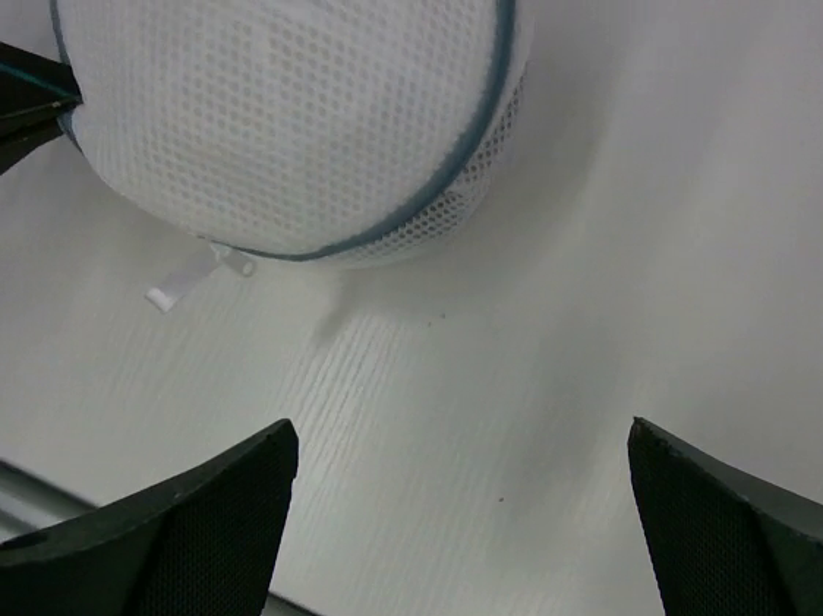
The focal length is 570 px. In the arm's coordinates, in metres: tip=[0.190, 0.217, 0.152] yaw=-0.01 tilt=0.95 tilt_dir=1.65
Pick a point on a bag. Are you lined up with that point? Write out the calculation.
Bag: at (280, 119)
Going straight down, the gripper lands at: (495, 417)
Error right in the picture ≈ -0.059 m
Error up in the picture ≈ 0.098 m
Picture right, in the arm's axes = (cos(yaw), sin(yaw)) = (cos(-0.01), sin(-0.01)) = (1.000, -0.010)
Picture up, in the arm's axes = (-sin(yaw), cos(yaw)) = (0.010, 1.000)
Move = error right × picture right + error up × picture up = -0.059 × (1.000, -0.010) + 0.098 × (0.010, 1.000) = (-0.058, 0.099) m
Target = tip + move = (0.190, 0.217) + (-0.058, 0.099) = (0.132, 0.316) m
Distance to move = √((-0.058)² + 0.099²) = 0.115 m
Lined up (within 0.02 m)? 0.115 ≥ 0.02, so no
